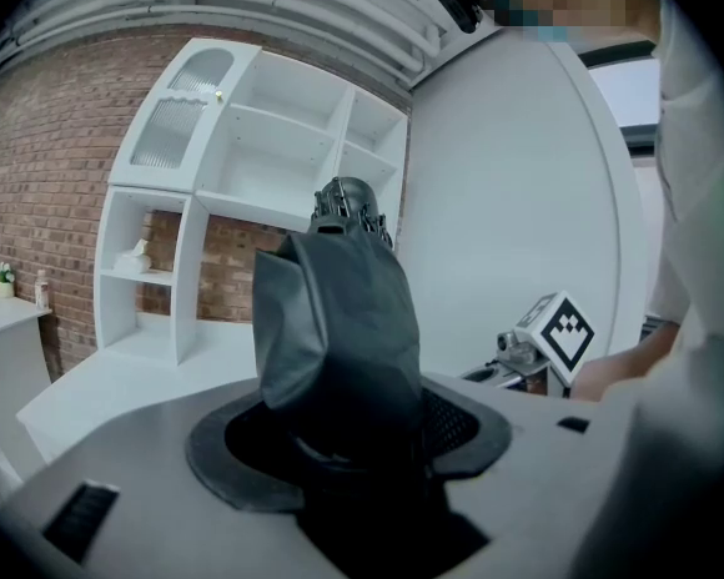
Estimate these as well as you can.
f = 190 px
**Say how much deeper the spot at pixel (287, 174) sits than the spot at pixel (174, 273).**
33.8 centimetres

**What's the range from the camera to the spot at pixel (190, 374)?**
39.5 centimetres

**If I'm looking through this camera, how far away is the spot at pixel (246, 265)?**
74.9 centimetres

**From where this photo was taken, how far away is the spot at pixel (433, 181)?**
101.0 centimetres

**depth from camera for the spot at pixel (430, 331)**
94.4 centimetres

